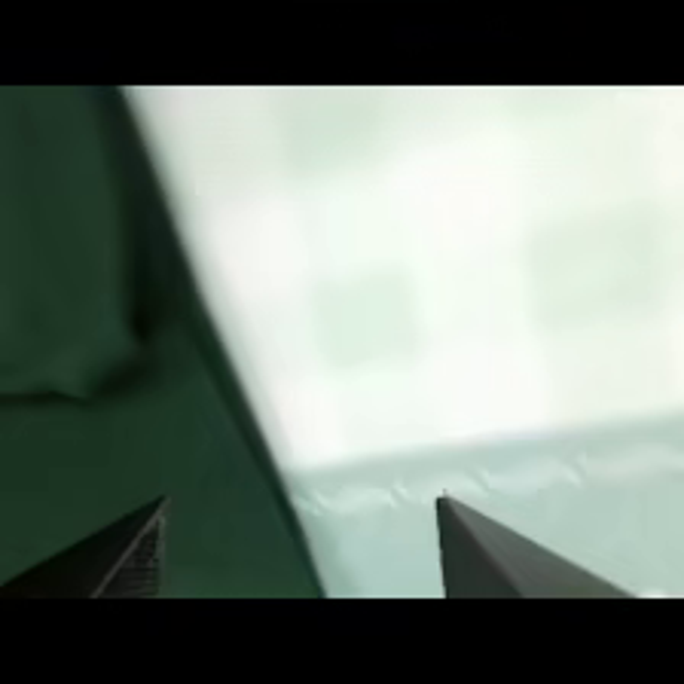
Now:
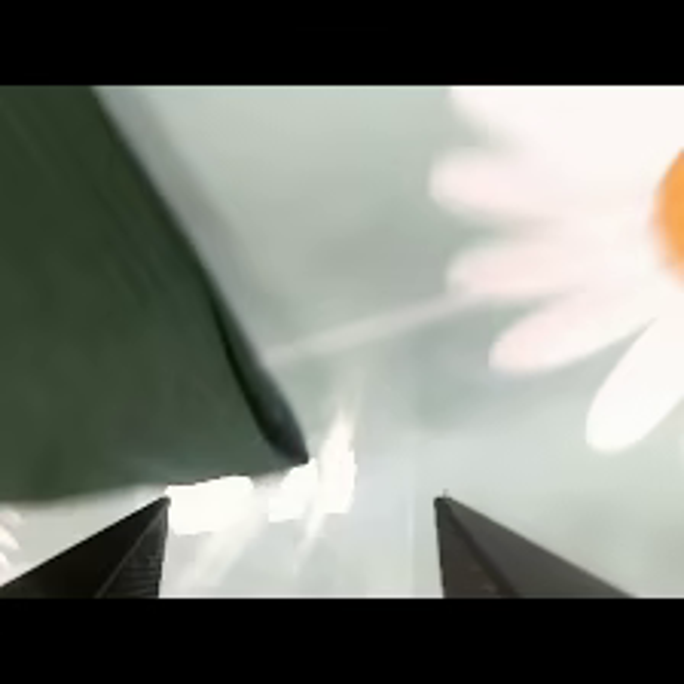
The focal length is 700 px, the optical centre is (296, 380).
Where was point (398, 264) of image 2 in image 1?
out of view
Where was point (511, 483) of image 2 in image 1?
out of view
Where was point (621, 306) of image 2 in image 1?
out of view
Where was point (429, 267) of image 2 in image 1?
out of view
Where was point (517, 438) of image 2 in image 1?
out of view
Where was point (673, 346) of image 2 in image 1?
out of view
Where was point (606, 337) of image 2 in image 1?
out of view
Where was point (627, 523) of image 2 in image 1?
out of view
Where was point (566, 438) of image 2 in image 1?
out of view
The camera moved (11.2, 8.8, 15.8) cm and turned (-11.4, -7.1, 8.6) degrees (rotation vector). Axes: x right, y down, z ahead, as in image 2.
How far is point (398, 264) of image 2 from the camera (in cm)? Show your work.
Same point in image 1: out of view, so can't triangulate
Depth by eye: about 17.3 cm
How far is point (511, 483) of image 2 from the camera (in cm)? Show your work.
Same point in image 1: out of view, so can't triangulate
Depth by eye: about 19.4 cm
